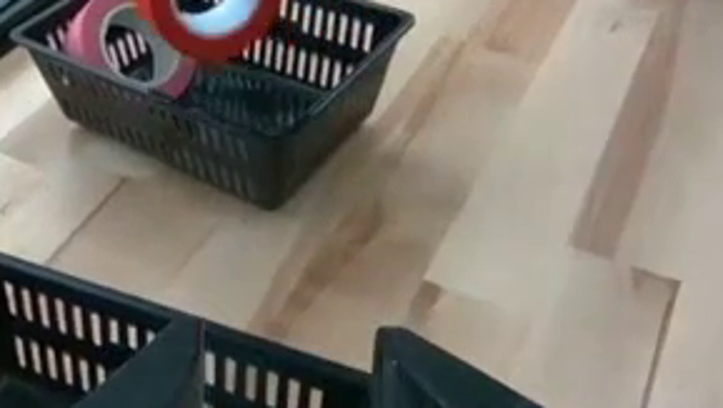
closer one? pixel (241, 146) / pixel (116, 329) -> Pixel (116, 329)
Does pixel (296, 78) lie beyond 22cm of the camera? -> Yes
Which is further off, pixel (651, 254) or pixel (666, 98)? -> Pixel (666, 98)
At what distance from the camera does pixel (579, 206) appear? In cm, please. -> 36.7cm
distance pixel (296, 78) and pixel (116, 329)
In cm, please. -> 20.3cm
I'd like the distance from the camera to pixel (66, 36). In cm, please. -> 37.7cm
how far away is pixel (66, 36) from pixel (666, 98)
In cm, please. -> 29.5cm
